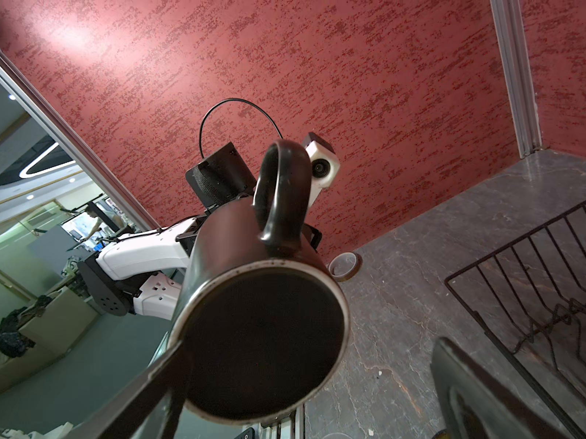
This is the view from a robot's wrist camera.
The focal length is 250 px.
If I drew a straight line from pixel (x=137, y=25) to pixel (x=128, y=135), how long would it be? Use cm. About 23.4 centimetres apart.
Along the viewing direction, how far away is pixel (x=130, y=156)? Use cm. That's 67.6 centimetres.
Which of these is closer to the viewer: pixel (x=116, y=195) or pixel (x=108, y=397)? It looks like pixel (x=116, y=195) is nearer.
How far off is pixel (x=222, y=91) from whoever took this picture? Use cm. Around 60.5 centimetres.
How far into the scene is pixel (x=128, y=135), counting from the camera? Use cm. Depth: 65.4 centimetres.
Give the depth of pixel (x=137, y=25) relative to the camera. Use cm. Estimated at 55.6 centimetres.
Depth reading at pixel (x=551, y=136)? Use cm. It's about 57.1 centimetres away.
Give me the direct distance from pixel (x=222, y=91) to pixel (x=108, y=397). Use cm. Straight line: 290.7 centimetres.
